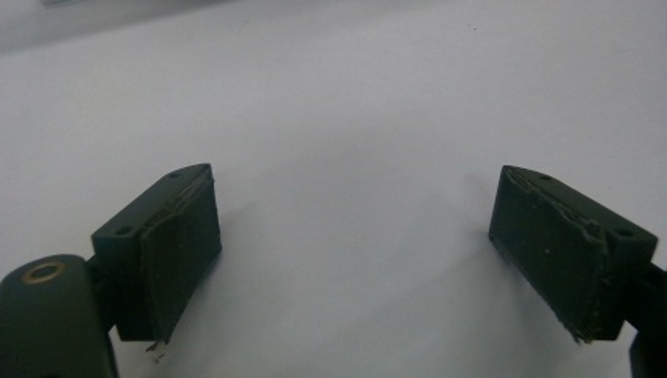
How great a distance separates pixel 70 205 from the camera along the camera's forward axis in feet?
0.361

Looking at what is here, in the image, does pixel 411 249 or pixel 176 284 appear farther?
pixel 411 249

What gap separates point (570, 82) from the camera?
147 millimetres

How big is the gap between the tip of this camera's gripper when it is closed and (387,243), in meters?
0.018

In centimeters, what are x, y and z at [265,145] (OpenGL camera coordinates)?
(-2.5, 1.6, -12.5)

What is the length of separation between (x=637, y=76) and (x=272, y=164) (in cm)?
16.4

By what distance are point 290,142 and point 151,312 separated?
0.076 m

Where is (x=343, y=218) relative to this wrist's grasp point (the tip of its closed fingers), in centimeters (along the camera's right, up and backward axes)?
(-0.7, -0.7, 0.3)

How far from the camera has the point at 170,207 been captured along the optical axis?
0.071m

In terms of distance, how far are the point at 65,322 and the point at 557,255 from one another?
0.284 feet

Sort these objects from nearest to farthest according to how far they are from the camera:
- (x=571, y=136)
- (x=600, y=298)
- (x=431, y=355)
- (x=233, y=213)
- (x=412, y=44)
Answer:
1. (x=600, y=298)
2. (x=431, y=355)
3. (x=233, y=213)
4. (x=571, y=136)
5. (x=412, y=44)

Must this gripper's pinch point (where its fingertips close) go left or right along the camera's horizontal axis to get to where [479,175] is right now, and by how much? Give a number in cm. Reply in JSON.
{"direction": "right", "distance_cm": 4.1}

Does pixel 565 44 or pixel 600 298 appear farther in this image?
pixel 565 44

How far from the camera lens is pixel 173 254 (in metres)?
0.070

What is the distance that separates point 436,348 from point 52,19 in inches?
8.65

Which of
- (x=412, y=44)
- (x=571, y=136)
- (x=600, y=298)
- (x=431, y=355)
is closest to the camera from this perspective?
(x=600, y=298)

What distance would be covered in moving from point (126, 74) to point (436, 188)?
136mm

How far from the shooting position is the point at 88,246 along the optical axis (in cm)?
10.2

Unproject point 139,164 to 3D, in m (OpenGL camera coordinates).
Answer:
(-0.068, 0.009, -0.119)

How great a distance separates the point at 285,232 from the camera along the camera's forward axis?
0.348 ft

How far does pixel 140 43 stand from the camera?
0.513 ft

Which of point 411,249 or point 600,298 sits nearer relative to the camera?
point 600,298

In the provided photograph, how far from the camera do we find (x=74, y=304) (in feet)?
0.171

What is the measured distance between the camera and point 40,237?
0.104 meters

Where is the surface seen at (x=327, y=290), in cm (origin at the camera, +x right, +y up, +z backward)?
(-0.2, -2.9, -9.6)

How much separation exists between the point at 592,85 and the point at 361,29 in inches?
4.16

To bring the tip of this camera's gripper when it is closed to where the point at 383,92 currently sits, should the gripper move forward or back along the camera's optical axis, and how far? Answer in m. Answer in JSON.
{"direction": "forward", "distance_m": 0.030}
